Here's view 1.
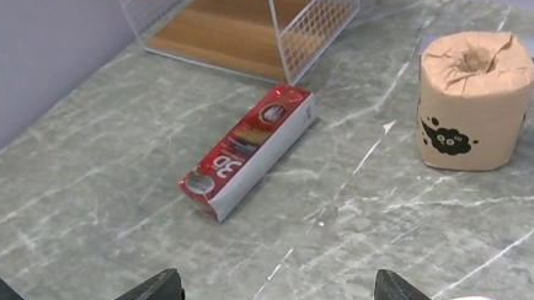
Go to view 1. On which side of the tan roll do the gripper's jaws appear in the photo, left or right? left
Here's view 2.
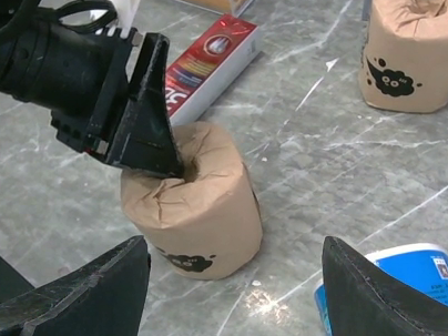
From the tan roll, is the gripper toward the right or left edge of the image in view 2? left
